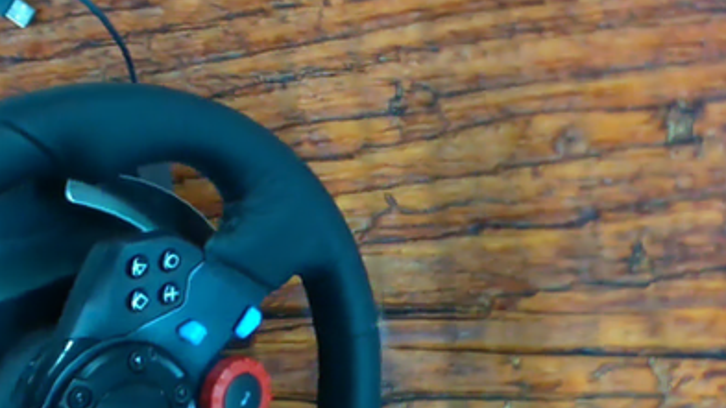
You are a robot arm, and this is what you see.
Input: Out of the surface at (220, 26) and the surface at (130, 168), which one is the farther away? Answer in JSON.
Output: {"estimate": "surface at (220, 26)"}
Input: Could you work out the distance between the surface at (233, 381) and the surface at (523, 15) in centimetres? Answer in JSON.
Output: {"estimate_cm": 25.3}
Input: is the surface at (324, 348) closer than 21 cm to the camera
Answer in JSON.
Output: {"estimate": false}
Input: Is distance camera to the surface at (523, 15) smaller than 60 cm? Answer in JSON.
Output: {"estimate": true}
